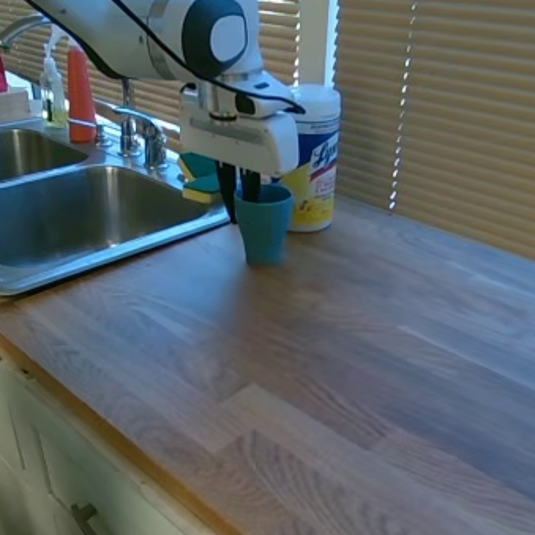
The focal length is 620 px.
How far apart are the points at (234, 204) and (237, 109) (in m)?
0.167
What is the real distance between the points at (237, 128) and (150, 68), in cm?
15.0
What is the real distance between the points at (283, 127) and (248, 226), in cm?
16.9
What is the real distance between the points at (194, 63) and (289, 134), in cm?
15.6
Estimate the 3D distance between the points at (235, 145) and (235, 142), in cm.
0.4
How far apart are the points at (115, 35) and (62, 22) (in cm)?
6.0
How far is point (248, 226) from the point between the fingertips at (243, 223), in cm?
2.5
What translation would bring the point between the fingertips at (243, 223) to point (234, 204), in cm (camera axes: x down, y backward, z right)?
-2.6, 0.8, -1.4
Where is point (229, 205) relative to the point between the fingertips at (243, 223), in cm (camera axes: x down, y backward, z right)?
-2.3, 1.2, -2.0
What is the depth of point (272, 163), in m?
0.777
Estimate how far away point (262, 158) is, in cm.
78.6
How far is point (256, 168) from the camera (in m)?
0.804
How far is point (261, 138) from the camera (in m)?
0.775
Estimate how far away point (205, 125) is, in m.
0.842
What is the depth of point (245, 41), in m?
0.699
